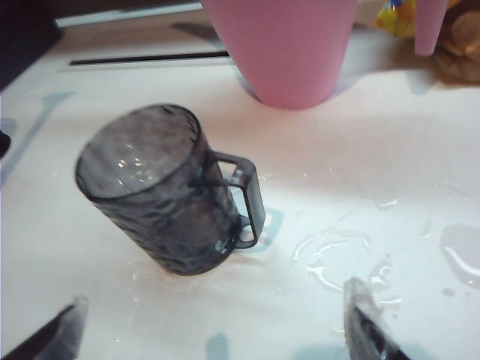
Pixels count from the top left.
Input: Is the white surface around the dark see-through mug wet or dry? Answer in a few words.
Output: Wet in places
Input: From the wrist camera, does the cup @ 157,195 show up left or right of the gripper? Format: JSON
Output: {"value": "left"}
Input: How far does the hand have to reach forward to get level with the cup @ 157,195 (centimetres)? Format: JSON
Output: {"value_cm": 8.4}
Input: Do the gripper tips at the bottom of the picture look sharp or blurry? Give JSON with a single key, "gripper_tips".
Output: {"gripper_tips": "blurry"}
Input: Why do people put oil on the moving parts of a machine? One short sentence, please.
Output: Oil reduces friction, so the parts move smoothly and wear out more slowly.
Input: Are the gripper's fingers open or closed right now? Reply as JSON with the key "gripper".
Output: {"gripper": "open"}
